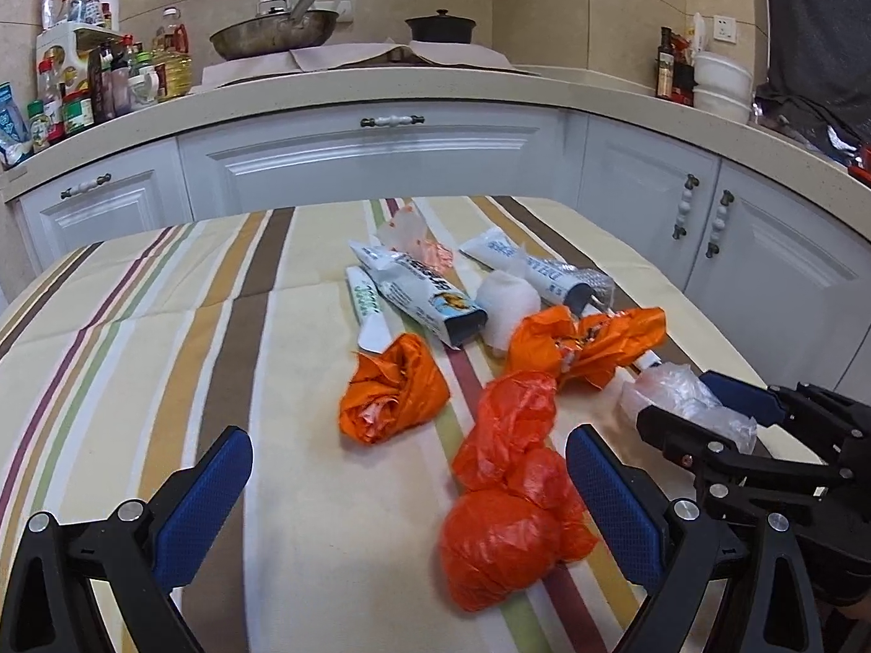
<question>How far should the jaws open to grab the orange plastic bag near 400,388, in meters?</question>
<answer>0.049 m wide.</answer>
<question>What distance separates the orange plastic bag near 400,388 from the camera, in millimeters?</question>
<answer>175 mm, roughly.</answer>
